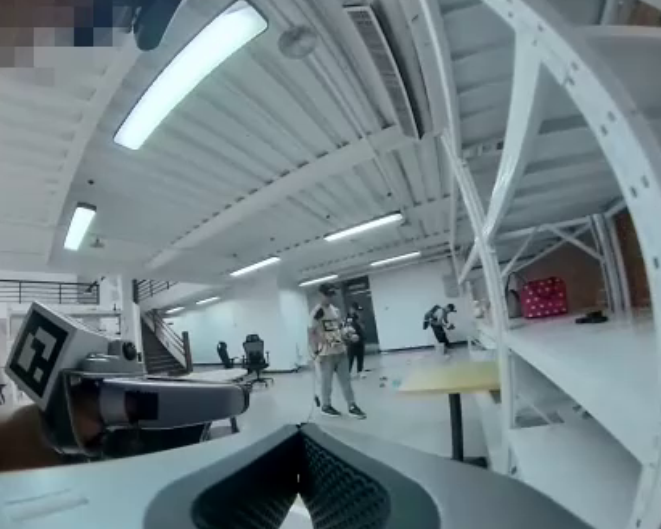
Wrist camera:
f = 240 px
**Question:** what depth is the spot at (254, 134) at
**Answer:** The spot at (254, 134) sits about 208.4 centimetres away.

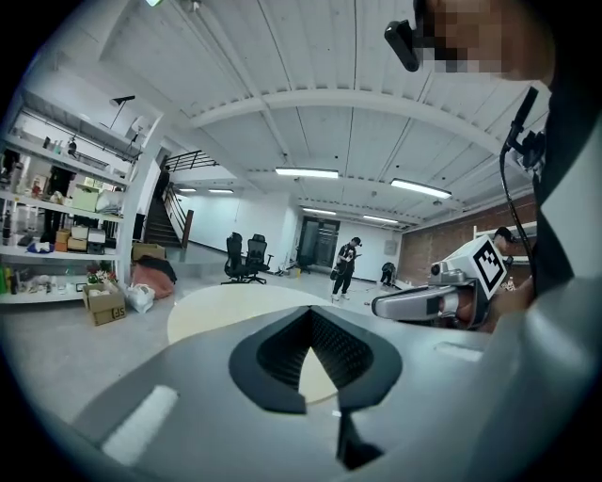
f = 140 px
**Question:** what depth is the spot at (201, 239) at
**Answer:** The spot at (201, 239) sits about 471.5 centimetres away.

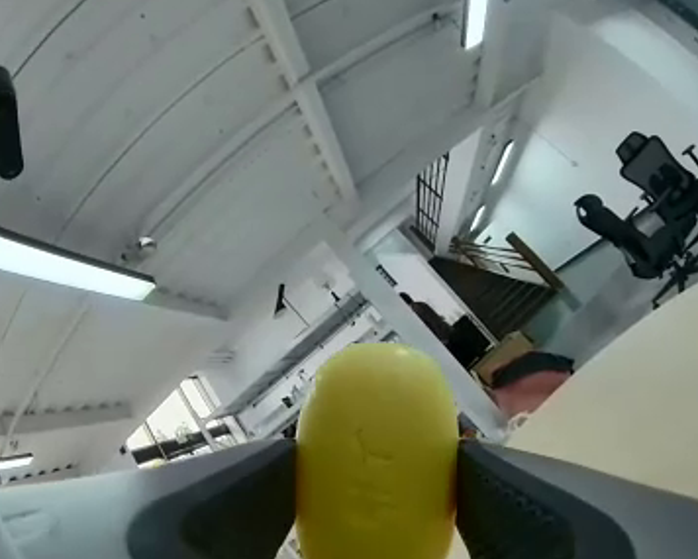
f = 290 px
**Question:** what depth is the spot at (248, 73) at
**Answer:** The spot at (248, 73) sits about 159.5 centimetres away.

